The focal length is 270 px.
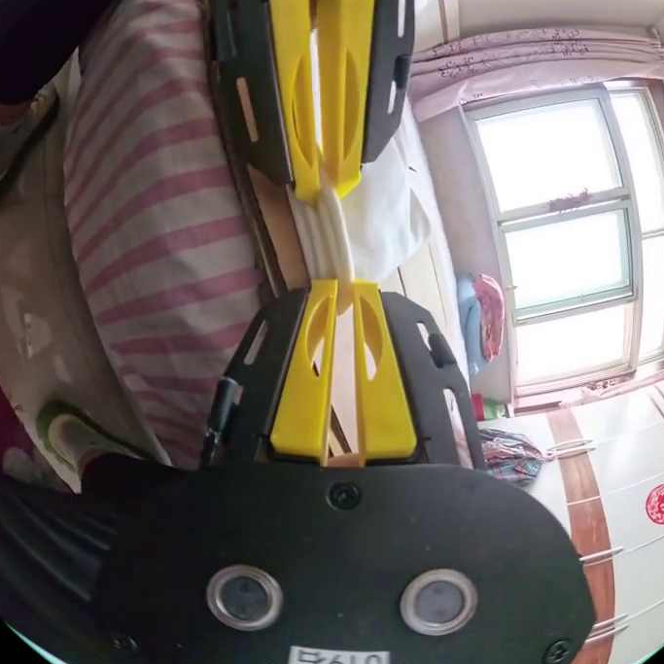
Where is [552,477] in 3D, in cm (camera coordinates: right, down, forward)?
(208.8, 153.2, 195.9)

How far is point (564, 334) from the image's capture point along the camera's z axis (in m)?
2.985

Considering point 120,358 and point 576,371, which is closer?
point 120,358

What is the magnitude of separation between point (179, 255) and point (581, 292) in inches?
168.17

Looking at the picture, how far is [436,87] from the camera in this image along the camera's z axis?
2000mm

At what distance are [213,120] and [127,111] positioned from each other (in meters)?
0.120

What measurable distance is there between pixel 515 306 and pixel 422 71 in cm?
304.3

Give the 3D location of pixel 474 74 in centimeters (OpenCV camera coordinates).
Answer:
(150.2, -261.9, 174.9)

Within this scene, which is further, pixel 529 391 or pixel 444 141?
pixel 529 391

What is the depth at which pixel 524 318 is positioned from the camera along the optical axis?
10.014 feet

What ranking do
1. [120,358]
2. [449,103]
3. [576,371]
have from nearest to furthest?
[120,358] < [449,103] < [576,371]

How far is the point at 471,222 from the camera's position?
2.693 metres

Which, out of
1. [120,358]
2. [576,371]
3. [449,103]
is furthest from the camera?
[576,371]

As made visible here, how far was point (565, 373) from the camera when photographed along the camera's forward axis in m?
3.205

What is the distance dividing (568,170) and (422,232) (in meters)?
3.536

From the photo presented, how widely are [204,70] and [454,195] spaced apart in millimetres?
3155

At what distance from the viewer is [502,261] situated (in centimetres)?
277.5

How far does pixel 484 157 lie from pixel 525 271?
1519 mm

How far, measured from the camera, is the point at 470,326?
2.372m

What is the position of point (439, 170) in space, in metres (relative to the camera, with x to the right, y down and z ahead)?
(1.226, -1.783, 2.561)

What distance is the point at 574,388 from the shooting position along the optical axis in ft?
9.827

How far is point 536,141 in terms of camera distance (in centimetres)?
216.0
